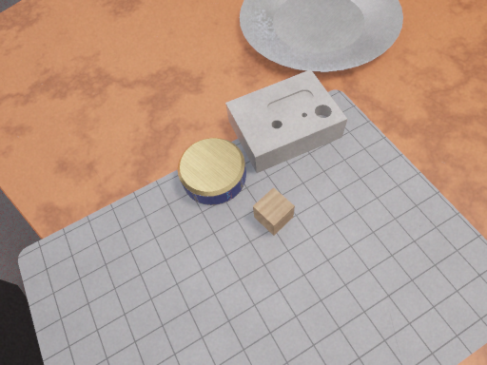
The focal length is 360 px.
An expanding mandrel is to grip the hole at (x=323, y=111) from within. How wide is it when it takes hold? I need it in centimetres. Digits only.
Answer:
2
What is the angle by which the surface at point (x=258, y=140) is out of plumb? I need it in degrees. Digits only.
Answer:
90
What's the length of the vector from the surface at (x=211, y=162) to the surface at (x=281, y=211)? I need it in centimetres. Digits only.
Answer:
11
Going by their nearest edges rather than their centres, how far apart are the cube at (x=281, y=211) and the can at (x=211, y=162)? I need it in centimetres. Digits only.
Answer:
4
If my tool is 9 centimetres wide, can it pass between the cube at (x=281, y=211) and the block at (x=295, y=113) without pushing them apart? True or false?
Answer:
false
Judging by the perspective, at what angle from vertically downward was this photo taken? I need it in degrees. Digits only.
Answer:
28
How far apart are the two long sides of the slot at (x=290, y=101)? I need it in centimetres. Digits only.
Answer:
2
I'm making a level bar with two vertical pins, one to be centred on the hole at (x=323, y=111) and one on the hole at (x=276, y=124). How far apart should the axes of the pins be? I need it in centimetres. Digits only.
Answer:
6
